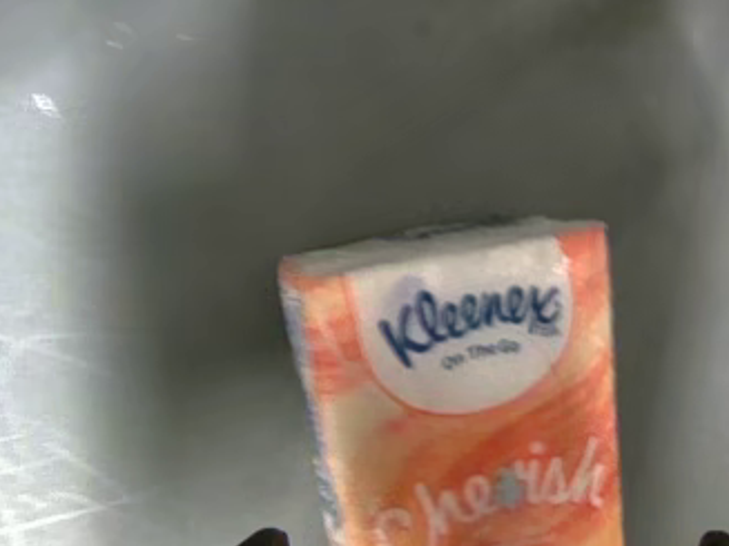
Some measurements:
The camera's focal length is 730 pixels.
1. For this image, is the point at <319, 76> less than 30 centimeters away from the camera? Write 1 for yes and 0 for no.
1
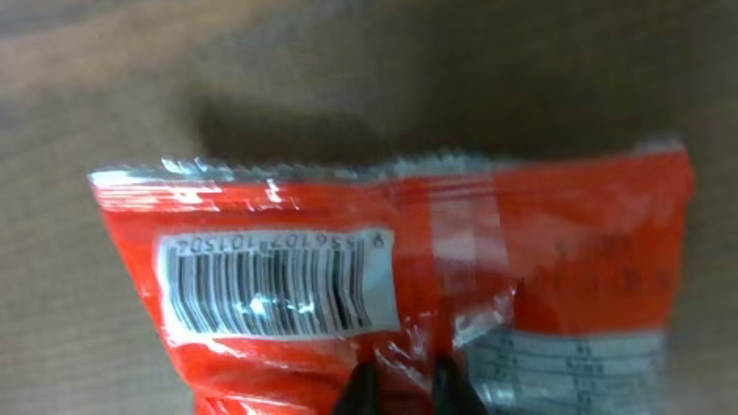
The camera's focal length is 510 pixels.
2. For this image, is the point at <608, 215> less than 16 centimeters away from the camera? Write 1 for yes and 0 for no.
1
